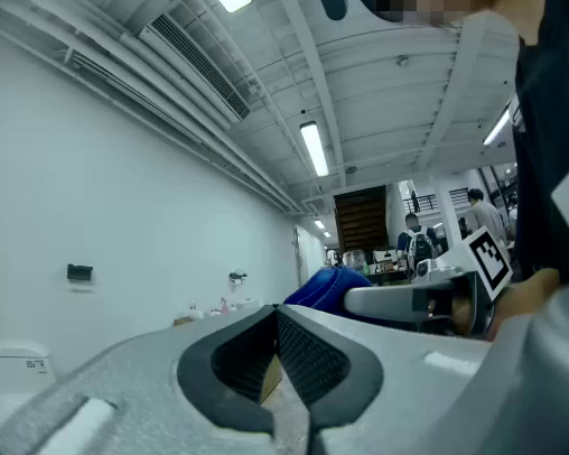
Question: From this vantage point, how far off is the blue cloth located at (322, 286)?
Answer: ~0.161 m

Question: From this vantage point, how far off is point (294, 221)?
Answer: ~4.769 m

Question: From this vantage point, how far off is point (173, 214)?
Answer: ~1.526 m

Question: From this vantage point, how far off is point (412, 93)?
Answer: ~1.483 m

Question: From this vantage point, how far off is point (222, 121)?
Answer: ~1.565 m

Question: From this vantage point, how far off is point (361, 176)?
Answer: ~3.449 m

